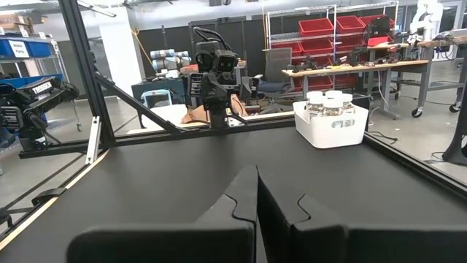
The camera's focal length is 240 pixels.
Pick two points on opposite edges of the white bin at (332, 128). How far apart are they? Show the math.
True size ≈ 18.0 cm
Edge pixels: (296, 123), (364, 129)
Size in the image = √((364 - 296)² + (129 - 123)²) = 68 px
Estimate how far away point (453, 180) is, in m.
0.382
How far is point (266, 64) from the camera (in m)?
4.101
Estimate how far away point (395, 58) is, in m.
3.405
